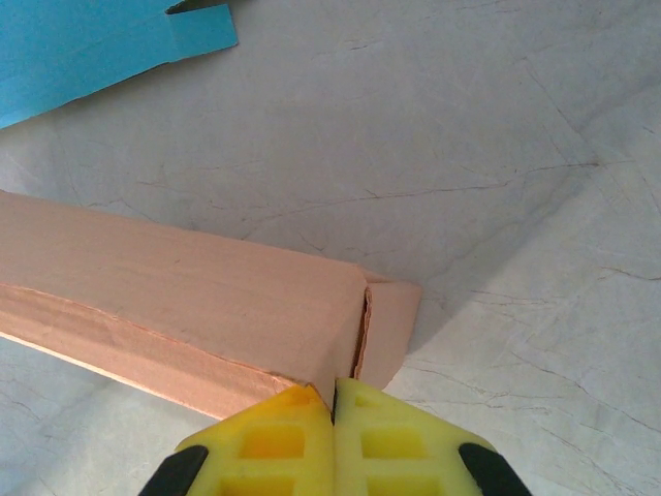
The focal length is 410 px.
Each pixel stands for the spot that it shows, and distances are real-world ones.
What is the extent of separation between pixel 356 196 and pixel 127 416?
0.19 m

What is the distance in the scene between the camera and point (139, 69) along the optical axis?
0.786 feet

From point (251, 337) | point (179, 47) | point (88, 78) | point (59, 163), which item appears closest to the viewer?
point (251, 337)

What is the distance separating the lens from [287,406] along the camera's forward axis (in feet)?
0.25

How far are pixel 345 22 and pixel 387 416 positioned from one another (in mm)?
207

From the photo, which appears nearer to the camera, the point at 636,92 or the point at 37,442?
the point at 636,92

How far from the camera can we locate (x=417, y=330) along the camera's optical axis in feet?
0.64

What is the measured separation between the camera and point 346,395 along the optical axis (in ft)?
0.27

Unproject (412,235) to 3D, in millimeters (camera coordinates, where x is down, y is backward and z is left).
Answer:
(-7, -197, -42)

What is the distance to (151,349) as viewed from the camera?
0.379 ft

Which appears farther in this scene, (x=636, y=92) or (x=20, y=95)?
(x=20, y=95)

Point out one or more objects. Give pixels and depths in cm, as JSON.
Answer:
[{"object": "box", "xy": [176, 289], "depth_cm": 12.3}]

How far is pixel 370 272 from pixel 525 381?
0.277 ft

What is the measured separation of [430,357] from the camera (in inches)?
7.54

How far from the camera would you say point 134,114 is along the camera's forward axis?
259 millimetres

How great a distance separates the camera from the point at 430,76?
0.651 ft

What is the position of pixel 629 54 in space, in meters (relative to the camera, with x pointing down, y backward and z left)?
(-0.083, -0.171, -0.129)

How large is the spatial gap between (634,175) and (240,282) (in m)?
0.17
